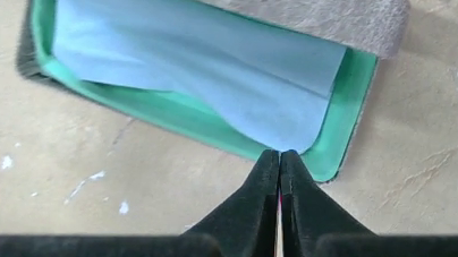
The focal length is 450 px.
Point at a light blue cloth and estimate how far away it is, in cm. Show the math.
Position in the image: (128, 33)
Opposite edges: (56, 20), (328, 103)
Span in pixels = sqrt((328 - 56)**2 + (103 - 20)**2) = 284 px
Physical span ~ 13.5 cm
Depth = focal length * physical span / span in pixels = 450 * 13.5 / 284 = 21.4 cm
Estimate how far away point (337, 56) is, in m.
0.19
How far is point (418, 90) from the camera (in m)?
0.20
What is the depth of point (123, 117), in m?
0.22
